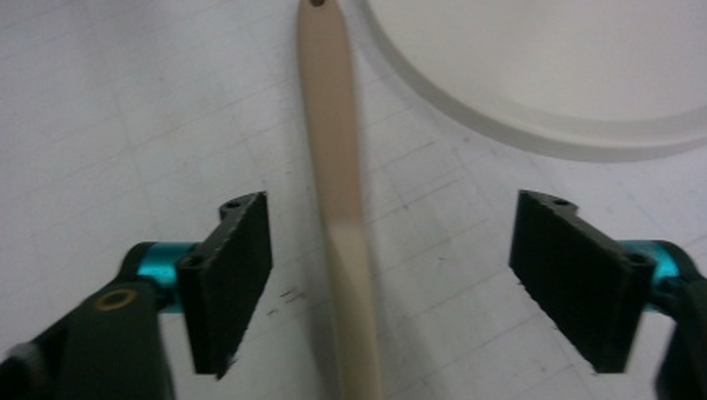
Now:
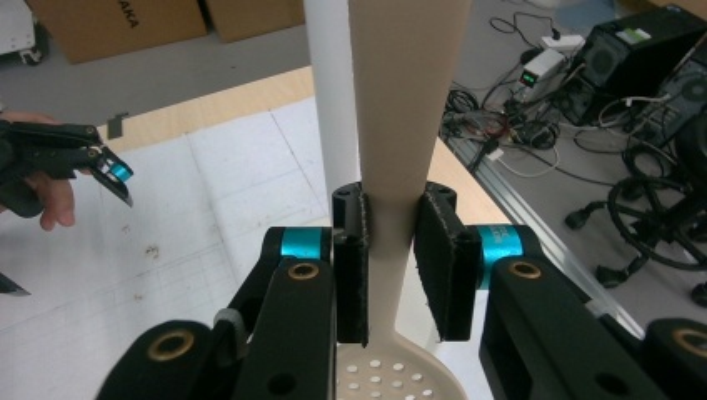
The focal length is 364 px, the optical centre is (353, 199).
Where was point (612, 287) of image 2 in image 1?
out of view
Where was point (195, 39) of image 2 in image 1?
out of view
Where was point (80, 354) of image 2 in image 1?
[28, 76]
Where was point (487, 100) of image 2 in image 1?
out of view
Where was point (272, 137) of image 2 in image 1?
out of view
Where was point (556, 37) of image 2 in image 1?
out of view
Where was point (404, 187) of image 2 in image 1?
moved
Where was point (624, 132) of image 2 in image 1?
out of view
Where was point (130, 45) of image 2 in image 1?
out of view
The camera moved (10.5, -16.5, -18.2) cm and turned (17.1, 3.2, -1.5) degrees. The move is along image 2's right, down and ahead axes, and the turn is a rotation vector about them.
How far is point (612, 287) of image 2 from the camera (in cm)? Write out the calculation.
Same point in image 1: out of view, so can't triangulate
Depth ≈ 110.6 cm
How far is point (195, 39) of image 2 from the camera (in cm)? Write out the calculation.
Same point in image 1: out of view, so can't triangulate
Depth ≈ 179.8 cm
